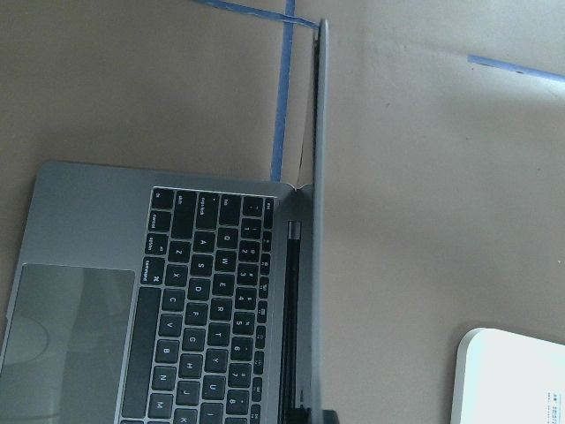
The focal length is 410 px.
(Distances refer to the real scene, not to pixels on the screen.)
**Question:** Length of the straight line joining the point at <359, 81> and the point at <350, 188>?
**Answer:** 11.7 centimetres

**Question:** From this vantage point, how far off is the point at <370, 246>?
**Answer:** 38.3 centimetres

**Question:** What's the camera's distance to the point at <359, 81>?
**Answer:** 42.3 centimetres

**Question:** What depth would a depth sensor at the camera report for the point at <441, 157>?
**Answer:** 42.0 centimetres

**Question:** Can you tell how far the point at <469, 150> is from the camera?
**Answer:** 42.9 centimetres

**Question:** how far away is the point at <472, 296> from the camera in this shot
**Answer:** 39.1 centimetres

